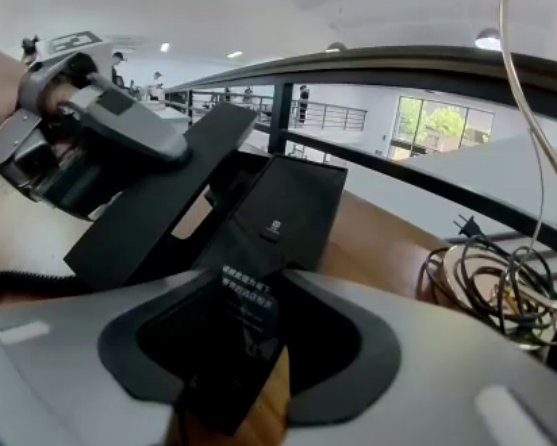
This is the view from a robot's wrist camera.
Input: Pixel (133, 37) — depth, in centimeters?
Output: roughly 249.7 cm
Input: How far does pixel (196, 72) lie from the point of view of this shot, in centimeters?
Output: roughly 386.2 cm
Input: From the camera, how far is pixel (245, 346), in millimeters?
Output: roughly 107 mm
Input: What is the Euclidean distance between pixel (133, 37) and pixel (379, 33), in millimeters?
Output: roughly 5933 mm
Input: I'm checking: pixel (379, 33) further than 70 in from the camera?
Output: yes
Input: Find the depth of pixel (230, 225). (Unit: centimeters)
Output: roughly 12.2 cm
